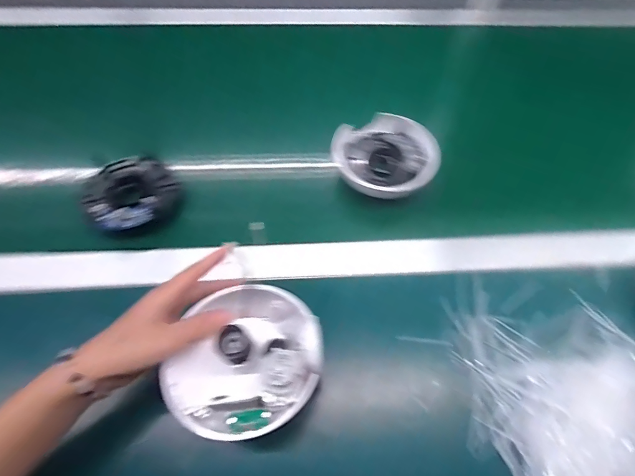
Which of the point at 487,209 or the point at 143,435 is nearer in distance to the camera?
the point at 143,435

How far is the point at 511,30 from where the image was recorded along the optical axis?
634 millimetres

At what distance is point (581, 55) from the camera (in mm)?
611

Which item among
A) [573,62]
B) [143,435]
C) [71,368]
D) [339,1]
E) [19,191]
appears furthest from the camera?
[19,191]

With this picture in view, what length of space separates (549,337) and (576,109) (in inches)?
18.93

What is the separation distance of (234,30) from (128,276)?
504 millimetres

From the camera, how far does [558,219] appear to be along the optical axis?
695 millimetres

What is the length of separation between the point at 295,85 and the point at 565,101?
557mm

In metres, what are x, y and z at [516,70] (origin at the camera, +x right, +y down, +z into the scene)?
(0.362, -0.303, 0.660)

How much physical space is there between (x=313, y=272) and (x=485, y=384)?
20.6 centimetres

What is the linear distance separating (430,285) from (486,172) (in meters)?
0.437

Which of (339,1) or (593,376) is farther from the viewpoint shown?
(339,1)

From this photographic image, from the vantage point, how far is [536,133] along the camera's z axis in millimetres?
684

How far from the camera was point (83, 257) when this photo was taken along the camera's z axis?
1.440 feet

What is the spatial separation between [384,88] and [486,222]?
0.468 m

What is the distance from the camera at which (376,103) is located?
1.006 metres

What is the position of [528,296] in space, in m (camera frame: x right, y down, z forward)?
(0.229, 0.063, 0.396)

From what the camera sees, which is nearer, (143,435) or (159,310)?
(159,310)

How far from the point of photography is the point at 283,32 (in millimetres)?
785

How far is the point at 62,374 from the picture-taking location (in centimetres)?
28.4

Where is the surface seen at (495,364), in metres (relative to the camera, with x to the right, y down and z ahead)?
(0.177, 0.126, 0.363)

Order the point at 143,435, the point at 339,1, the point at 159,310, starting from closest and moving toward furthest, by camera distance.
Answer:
the point at 159,310
the point at 143,435
the point at 339,1

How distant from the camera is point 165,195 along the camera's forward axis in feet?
1.492
